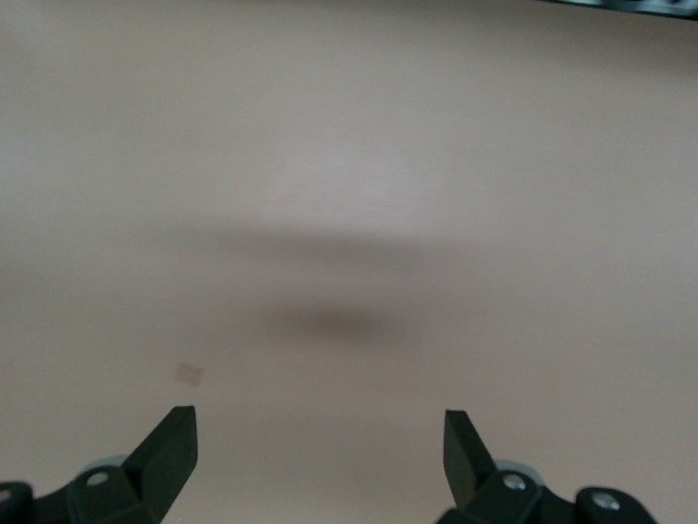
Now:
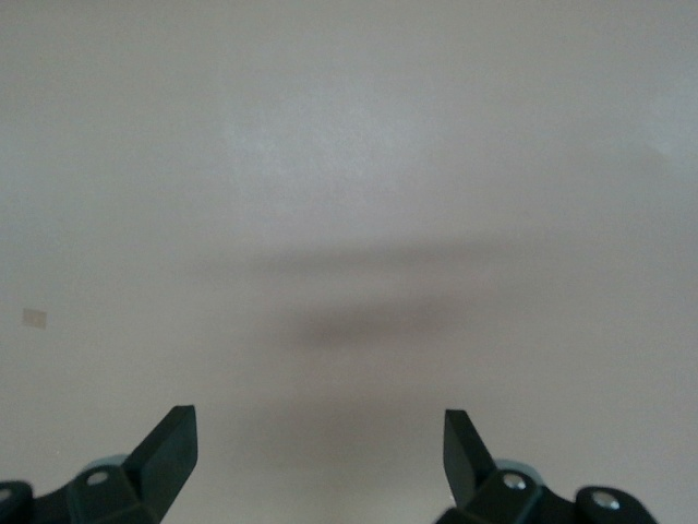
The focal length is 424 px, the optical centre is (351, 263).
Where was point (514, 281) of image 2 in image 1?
out of view
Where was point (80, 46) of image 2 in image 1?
[315, 94]
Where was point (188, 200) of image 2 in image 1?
[392, 274]
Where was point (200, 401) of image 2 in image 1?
[352, 487]
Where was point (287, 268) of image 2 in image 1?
[481, 363]
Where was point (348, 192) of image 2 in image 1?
[563, 296]
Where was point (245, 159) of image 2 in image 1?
[464, 243]
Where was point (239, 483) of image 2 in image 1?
out of view
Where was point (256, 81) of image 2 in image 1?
[494, 163]
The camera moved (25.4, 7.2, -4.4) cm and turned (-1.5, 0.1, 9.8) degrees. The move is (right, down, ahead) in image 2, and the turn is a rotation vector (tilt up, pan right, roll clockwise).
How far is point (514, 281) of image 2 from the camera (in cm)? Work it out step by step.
Same point in image 1: out of view, so can't triangulate
Estimated depth ≈ 55.8 cm
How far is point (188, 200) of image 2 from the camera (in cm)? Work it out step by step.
Same point in image 1: (392, 274)
Lens distortion: small
Without the rotation = (392, 274) rotated by (1.5, -0.1, -9.8) degrees = (392, 256)
Disparity in x = 392 - 188 = 204 px
Pixels from centre = 392 - 351 = 41 px
Depth = (focal length · move right - pixels from centre · move ahead) / disparity = (424 · 25.4 - 41 · (-4.4)) / 204 = (10769.6 - (-180.4)) / 204 = 10950 / 204 = 53.7 cm
